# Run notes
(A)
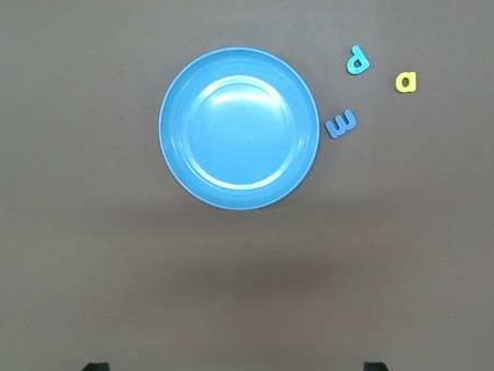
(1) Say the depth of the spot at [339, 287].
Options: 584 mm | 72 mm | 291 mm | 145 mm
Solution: 584 mm
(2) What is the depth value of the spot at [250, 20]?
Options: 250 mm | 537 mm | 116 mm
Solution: 537 mm
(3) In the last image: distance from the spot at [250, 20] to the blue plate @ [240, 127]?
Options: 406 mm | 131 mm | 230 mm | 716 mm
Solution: 131 mm
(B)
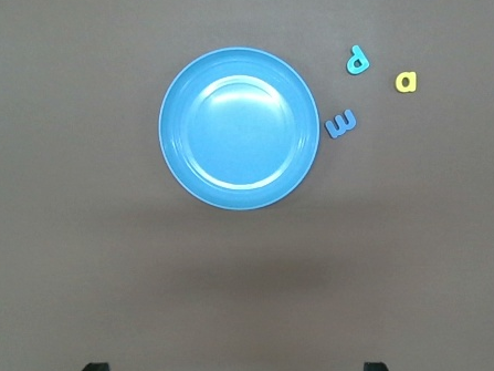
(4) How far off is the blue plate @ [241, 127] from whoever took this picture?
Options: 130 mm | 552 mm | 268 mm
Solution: 552 mm
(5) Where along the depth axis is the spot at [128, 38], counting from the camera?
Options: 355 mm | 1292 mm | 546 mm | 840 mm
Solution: 546 mm
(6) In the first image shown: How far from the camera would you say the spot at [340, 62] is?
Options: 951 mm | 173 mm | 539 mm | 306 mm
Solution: 539 mm
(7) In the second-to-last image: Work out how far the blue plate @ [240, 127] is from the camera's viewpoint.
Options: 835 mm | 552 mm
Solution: 552 mm
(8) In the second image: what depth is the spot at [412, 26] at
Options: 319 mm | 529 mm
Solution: 529 mm
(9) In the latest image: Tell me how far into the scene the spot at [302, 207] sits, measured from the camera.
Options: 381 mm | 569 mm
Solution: 569 mm
